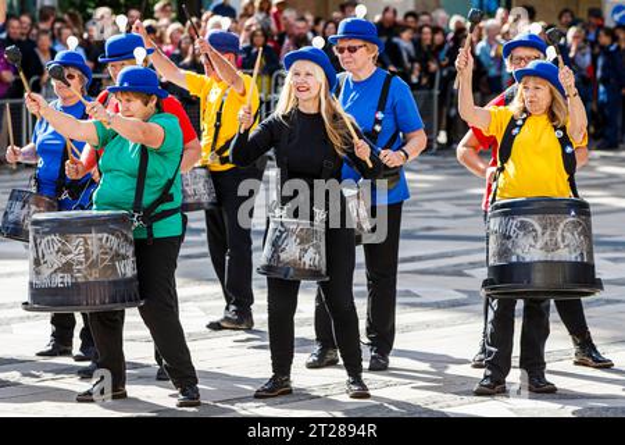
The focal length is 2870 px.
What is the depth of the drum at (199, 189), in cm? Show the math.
Edges: (199, 166), (199, 210)
True size ≈ 26.4 cm
Size in the image = 210 - 166 = 44 px
Distance = focal length · true size / size in the image = 2870 · 26.4 / 44 = 1722.0 cm
